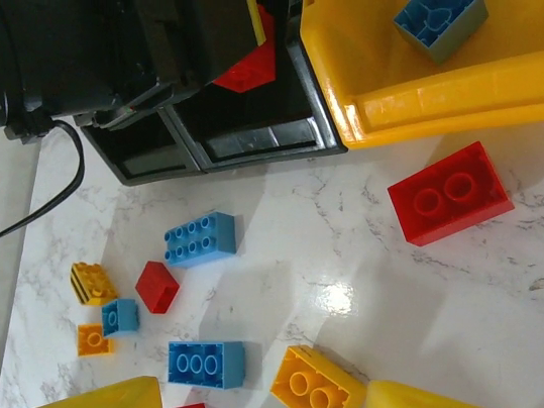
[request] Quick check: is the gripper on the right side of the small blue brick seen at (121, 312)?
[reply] Yes
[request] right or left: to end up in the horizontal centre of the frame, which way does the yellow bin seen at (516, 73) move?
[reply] left
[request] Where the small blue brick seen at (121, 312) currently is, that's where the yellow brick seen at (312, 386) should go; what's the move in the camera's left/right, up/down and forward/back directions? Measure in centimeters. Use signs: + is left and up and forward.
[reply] 16.1, 1.7, 14.8
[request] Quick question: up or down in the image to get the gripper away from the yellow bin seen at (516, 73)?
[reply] down
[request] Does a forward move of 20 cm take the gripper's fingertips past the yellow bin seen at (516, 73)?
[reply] Yes
